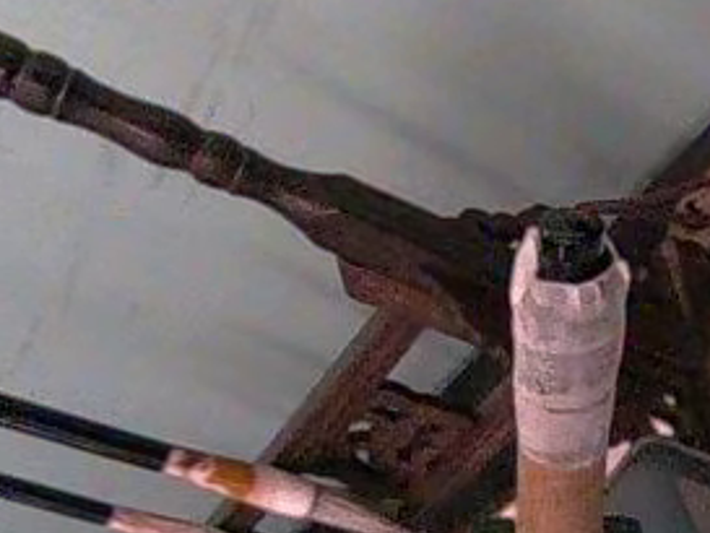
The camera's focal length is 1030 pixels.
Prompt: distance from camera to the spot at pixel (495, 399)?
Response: 29.8 cm

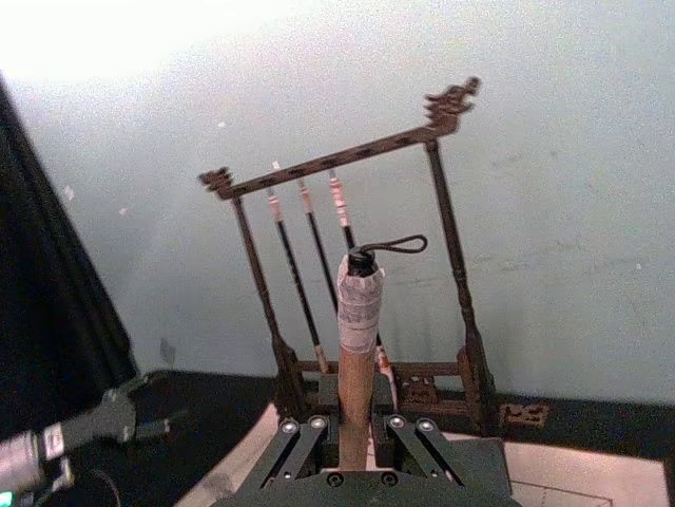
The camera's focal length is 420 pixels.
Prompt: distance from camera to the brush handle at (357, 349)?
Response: 13.3 cm

